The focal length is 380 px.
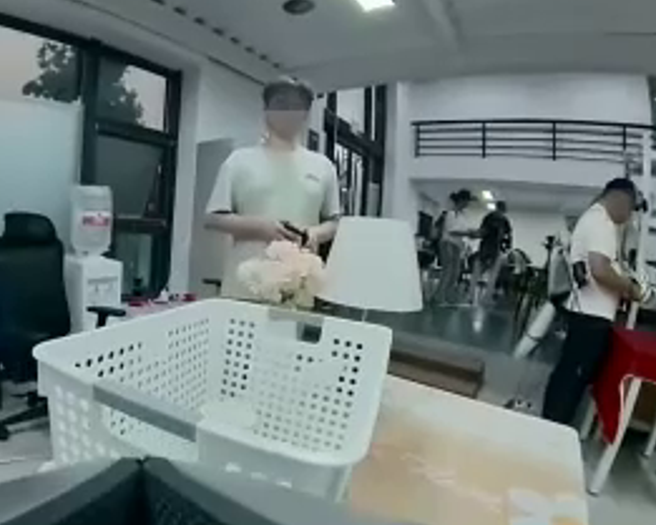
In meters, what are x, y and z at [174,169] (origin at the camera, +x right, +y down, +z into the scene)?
(-1.325, -0.868, 3.207)

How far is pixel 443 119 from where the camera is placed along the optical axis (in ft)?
22.765

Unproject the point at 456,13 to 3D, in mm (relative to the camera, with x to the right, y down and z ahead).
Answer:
(1122, -1860, 2870)

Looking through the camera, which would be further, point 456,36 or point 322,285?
point 456,36

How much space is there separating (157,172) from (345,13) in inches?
82.45

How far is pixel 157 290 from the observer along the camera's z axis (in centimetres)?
326.2

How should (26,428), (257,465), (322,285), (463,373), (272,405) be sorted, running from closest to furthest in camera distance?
(257,465) < (272,405) < (322,285) < (26,428) < (463,373)

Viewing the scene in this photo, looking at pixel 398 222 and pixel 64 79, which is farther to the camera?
pixel 64 79

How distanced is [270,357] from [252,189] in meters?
1.108

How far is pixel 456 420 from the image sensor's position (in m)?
0.760

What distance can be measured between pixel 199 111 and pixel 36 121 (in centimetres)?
141.5

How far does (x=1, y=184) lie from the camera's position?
1.850m

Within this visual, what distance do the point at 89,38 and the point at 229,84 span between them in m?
1.401

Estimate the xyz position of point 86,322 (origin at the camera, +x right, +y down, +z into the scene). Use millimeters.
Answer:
(-1376, 365, 1892)

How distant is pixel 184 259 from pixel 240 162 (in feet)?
6.174

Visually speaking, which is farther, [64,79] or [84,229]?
[64,79]

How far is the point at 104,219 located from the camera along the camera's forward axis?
2022 millimetres

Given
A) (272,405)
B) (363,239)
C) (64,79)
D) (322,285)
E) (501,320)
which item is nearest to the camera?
(272,405)

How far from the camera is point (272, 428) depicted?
0.530 metres

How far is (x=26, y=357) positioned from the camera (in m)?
1.187

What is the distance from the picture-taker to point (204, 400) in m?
0.531

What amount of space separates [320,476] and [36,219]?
1.921m

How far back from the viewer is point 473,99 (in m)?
6.691
